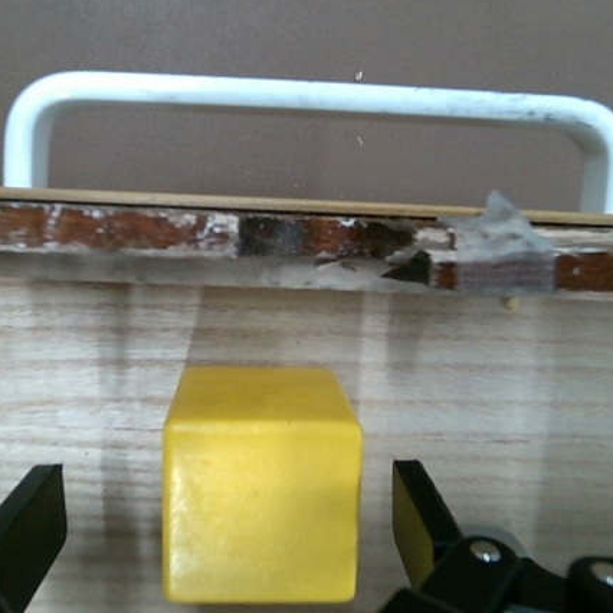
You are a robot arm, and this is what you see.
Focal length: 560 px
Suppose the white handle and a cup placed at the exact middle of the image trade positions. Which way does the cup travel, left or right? right
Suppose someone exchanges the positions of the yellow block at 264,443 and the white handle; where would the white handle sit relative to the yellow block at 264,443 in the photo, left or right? left
